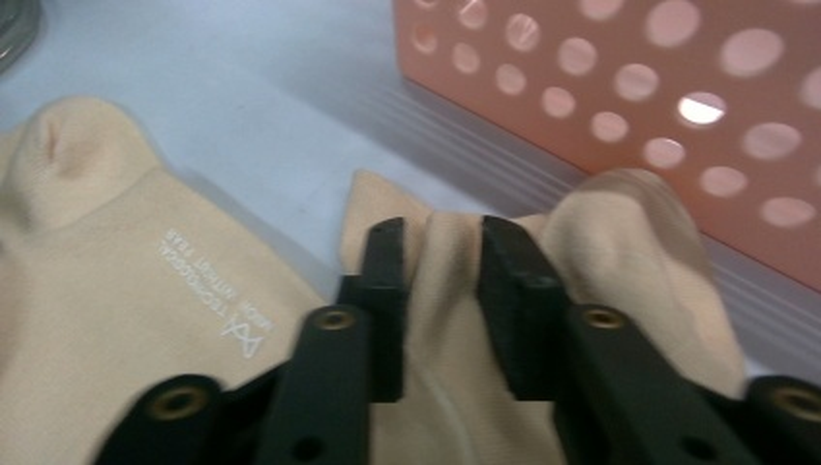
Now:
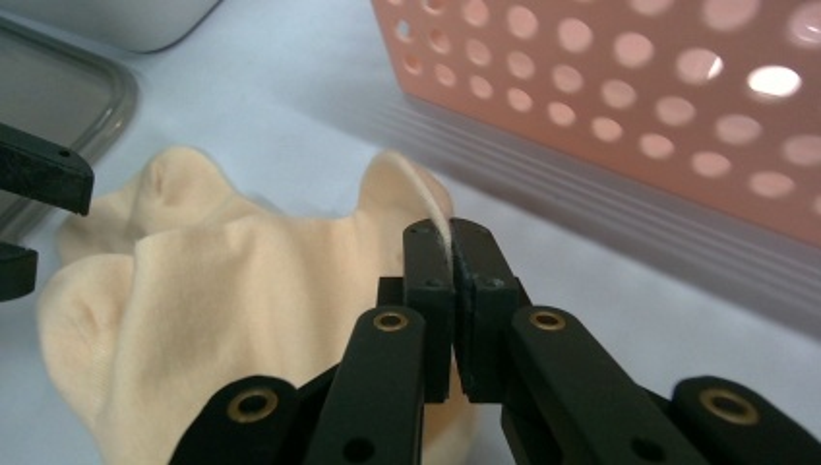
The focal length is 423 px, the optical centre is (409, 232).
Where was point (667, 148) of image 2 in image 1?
[738, 186]
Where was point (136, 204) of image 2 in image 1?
[13, 169]
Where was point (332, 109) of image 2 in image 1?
[308, 82]
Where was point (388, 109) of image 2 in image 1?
[380, 93]
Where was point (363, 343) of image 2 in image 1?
on the gripper
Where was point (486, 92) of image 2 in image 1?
[517, 87]
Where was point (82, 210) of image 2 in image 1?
moved
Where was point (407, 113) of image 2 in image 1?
[404, 101]
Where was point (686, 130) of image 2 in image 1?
[776, 168]
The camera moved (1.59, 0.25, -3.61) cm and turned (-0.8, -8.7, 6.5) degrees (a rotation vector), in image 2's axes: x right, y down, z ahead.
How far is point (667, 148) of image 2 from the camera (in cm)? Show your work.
Same point in image 1: (738, 186)
Lens distortion: small
With the camera's turn undone = (738, 186) rotated by (0.8, 8.7, -6.5) degrees = (847, 126)
Shift in x = 847 - 667 = 180 px
Pixels from centre = 847 - 409 = 438 px
Depth = (focal length · move right - pixels from centre · move ahead) / shift = (423 · 1.59 - 438 · (-3.61)) / 180 = (672.57 - (-1581.18)) / 180 = 2253.75 / 180 = 12.5 cm
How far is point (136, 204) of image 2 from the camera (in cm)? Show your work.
Same point in image 1: (13, 169)
Lens distortion: small
With the camera's turn undone = (13, 169) rotated by (0.8, 8.7, -6.5) degrees = (115, 207)
Shift in x = 115 - 136 = -21 px
Pixels from centre = 115 - 409 = -294 px
Depth = (focal length · move right - pixels from centre · move ahead) / shift = (423 · 1.59 - (-294) · (-3.61)) / (-21) = (672.57 - 1061.34) / (-21) = -388.77 / (-21) = 18.5 cm
